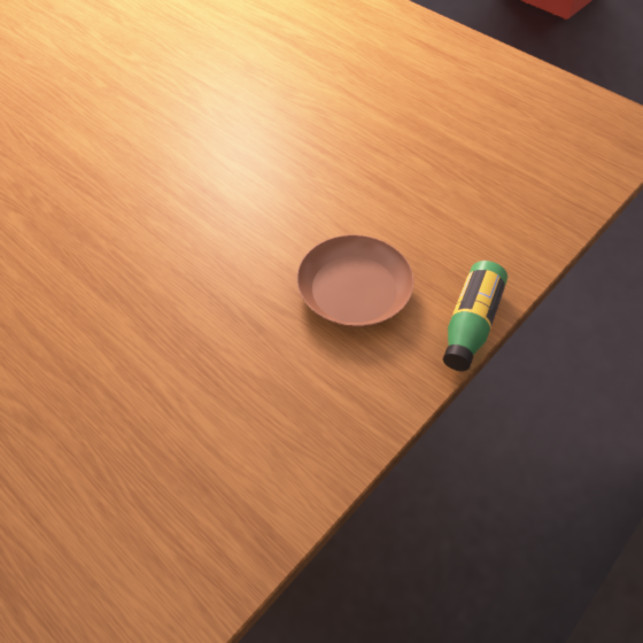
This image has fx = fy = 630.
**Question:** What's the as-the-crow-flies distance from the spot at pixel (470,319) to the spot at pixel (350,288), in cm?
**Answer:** 15.2

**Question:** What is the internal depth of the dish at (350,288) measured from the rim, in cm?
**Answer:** 2.1

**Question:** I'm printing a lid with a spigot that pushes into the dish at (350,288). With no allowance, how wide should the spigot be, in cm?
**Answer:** 13.5

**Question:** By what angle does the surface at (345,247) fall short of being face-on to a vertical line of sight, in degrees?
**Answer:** 47

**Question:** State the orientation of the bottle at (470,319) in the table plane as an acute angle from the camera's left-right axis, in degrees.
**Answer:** 66

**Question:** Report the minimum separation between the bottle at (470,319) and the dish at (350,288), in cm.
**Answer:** 5.2

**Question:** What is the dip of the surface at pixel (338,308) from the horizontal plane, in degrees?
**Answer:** 0

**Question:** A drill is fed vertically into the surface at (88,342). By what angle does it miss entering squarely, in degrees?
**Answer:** 0

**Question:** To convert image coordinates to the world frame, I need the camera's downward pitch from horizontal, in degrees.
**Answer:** 54

